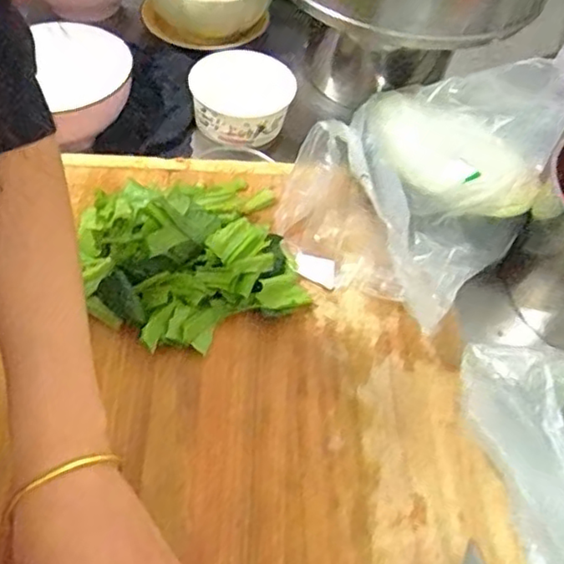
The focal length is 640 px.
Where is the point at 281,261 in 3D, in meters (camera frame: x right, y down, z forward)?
(-0.002, -0.017, 0.522)

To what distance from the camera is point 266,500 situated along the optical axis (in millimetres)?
428

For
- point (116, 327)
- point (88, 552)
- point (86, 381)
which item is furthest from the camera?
point (116, 327)

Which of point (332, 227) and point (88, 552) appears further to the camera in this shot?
point (332, 227)

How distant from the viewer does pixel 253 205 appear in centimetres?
54.8

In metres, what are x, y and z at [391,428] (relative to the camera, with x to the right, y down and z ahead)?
(0.074, 0.100, 0.469)

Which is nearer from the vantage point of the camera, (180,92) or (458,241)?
(458,241)

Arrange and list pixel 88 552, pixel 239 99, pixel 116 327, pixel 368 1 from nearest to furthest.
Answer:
pixel 88 552, pixel 116 327, pixel 368 1, pixel 239 99

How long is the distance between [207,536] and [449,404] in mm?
193

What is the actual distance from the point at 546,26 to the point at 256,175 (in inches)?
19.31

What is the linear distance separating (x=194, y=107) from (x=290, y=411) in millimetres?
322

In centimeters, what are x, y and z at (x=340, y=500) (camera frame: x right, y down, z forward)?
(3.6, 13.9, 43.5)

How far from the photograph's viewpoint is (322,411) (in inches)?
18.27

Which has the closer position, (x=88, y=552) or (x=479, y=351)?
(x=88, y=552)

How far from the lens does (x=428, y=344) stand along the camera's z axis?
0.502 meters

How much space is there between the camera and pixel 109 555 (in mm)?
297

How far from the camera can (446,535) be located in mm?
429

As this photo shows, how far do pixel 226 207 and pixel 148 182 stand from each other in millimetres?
83

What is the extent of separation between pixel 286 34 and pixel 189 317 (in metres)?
0.460

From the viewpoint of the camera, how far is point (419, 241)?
1.517ft

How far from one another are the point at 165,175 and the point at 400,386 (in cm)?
26.9

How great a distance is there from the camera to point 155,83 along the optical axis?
656mm

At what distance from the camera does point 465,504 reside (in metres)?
0.441
